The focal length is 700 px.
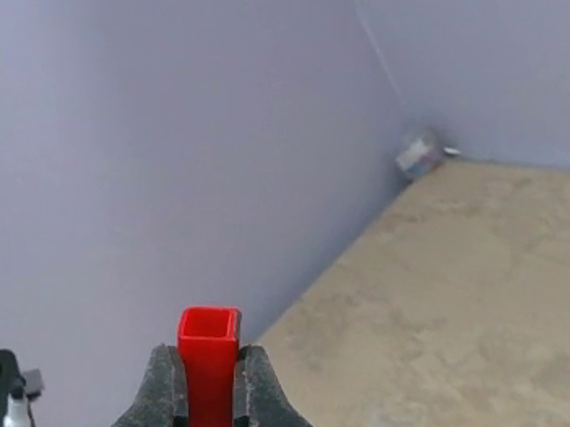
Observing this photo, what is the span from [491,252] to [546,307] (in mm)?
107

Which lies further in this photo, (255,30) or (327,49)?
(327,49)

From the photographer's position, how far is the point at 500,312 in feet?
2.181

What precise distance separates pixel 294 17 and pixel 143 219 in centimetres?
29.6

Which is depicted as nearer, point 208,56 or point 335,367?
point 335,367

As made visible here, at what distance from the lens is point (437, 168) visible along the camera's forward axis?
3.013 ft

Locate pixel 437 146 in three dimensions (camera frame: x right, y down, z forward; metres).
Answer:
(0.191, -0.082, 0.923)

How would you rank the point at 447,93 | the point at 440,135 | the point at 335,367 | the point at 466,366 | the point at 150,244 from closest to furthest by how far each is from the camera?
the point at 466,366 → the point at 335,367 → the point at 150,244 → the point at 447,93 → the point at 440,135

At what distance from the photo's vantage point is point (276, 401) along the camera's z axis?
0.349 ft

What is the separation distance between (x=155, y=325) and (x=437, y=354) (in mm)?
318

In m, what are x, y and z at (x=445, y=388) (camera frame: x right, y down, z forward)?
(0.141, 0.156, 0.624)

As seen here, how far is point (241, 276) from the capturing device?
845 millimetres

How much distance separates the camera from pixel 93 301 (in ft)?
2.446

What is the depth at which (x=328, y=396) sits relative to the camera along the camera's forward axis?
2.256 feet

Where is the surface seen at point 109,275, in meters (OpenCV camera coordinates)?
(-0.192, 0.067, 0.752)

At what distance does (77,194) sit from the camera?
0.723 m

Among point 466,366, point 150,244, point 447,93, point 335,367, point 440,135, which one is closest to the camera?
point 466,366

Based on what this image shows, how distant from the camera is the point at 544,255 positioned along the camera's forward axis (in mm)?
694

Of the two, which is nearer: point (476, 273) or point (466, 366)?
point (466, 366)

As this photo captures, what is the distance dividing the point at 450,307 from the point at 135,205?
34.6 centimetres

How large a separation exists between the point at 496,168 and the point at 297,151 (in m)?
0.232

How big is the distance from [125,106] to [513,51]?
1.321 feet

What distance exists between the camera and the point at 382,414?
0.636m
